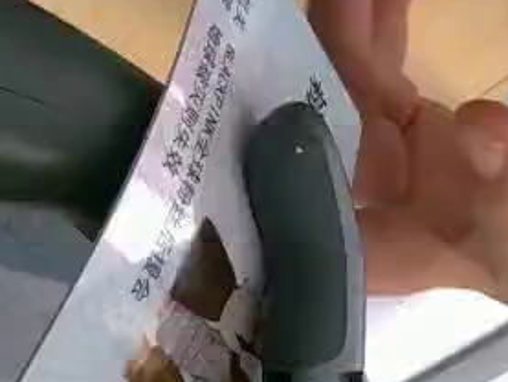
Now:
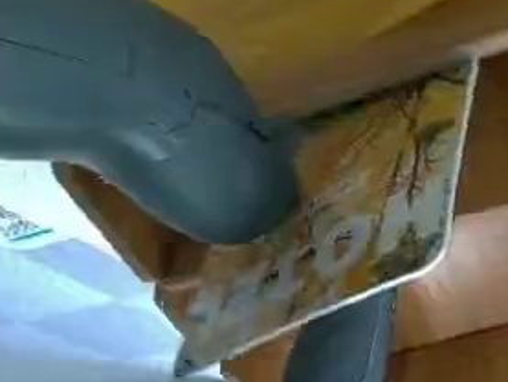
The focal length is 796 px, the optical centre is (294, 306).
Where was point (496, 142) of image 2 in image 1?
out of view
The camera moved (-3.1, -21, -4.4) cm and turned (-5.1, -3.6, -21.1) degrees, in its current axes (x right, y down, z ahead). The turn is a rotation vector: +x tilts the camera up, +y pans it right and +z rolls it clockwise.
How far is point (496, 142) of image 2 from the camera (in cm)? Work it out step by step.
In image 1: out of view, so can't triangulate
Depth: about 13.0 cm
